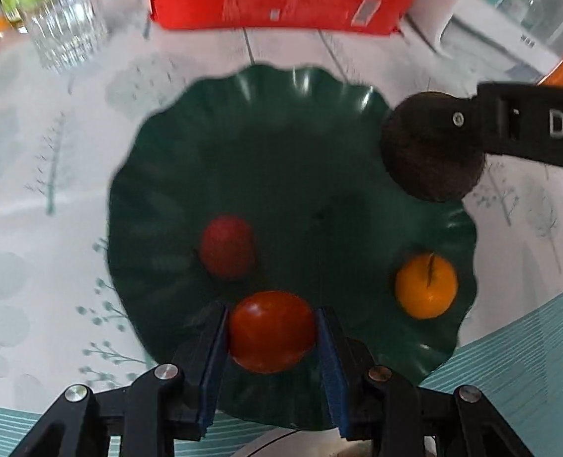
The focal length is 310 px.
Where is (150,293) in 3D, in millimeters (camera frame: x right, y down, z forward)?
(-67, 33, 143)

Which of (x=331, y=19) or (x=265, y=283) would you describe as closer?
(x=265, y=283)

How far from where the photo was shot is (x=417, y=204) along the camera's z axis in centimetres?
20.8

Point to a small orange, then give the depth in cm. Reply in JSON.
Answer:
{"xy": [425, 285], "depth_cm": 15.9}

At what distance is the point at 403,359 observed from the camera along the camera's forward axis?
0.537ft

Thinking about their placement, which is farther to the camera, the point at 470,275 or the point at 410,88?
the point at 410,88

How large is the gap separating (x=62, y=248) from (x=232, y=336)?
13.3 centimetres

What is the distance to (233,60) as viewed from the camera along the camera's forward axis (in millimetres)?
240

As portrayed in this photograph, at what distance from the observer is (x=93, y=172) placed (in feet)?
0.586

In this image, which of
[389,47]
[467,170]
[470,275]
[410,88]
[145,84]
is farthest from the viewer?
[389,47]

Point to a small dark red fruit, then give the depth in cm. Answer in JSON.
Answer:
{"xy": [226, 245], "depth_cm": 14.6}

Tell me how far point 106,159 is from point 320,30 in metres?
0.258

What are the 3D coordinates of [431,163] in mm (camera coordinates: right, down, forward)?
(69, -30, 127)

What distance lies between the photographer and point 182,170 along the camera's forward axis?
17.9 cm

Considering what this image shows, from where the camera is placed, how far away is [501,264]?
0.735ft

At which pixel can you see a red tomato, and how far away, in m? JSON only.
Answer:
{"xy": [273, 338], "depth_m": 0.104}

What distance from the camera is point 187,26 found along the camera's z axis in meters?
0.238

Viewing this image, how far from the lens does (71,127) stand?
187 millimetres

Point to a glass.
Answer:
(69, 32)

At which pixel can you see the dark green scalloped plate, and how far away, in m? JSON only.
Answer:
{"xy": [270, 141], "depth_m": 0.203}

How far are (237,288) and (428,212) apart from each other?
145 mm

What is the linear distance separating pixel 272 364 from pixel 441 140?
11.6 cm
